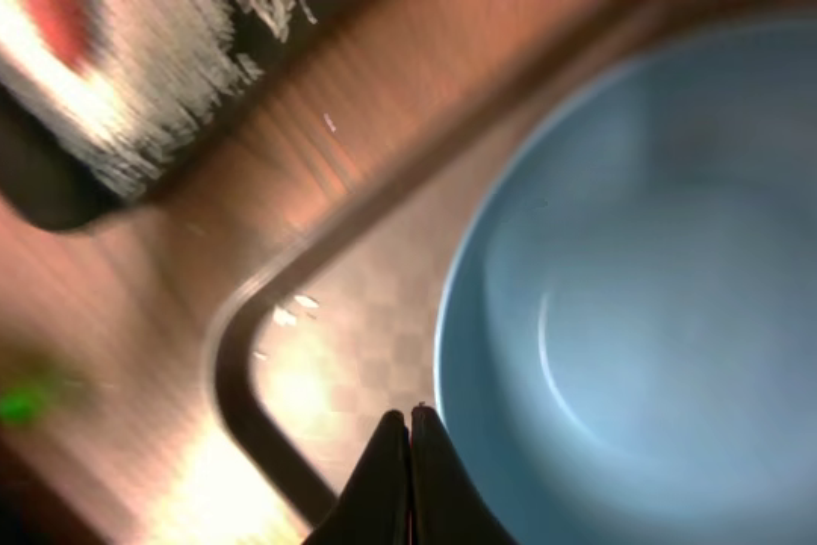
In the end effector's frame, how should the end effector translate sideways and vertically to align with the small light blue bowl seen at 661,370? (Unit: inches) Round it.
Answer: right 4 inches / down 2 inches
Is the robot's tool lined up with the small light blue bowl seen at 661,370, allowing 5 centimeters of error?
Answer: nope
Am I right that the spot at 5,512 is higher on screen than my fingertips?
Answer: nope
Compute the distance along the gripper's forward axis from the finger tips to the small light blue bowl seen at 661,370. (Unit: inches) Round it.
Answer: about 4 inches
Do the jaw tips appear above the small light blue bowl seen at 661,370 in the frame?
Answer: nope
